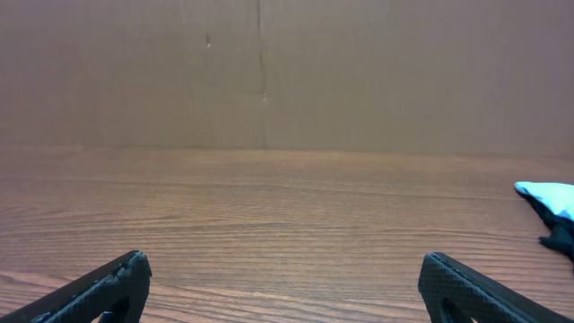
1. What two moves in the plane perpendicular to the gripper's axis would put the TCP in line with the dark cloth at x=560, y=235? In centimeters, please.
You'd move 33.8 cm right and 16.0 cm down.
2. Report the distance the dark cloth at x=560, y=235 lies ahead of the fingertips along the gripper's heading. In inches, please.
That'd be 8.5 in.
